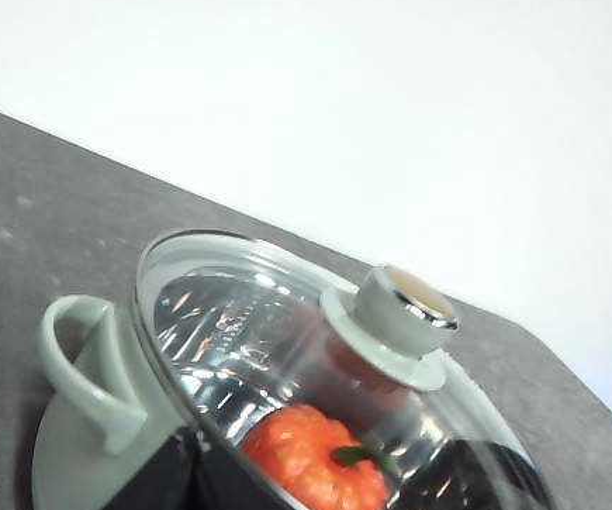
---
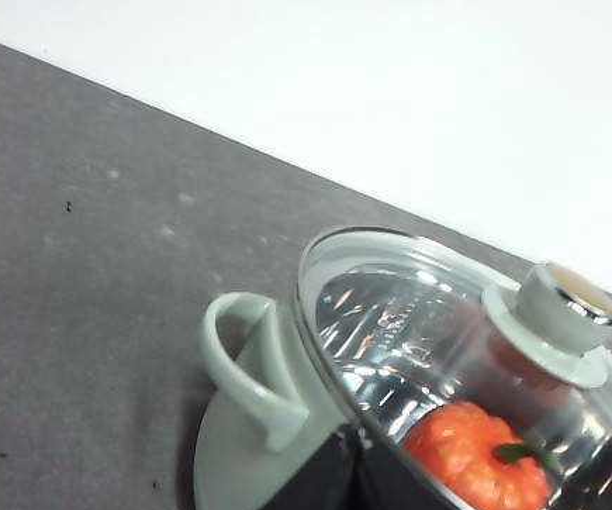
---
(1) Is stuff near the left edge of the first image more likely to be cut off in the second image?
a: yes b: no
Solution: b
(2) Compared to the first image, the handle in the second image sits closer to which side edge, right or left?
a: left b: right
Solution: b
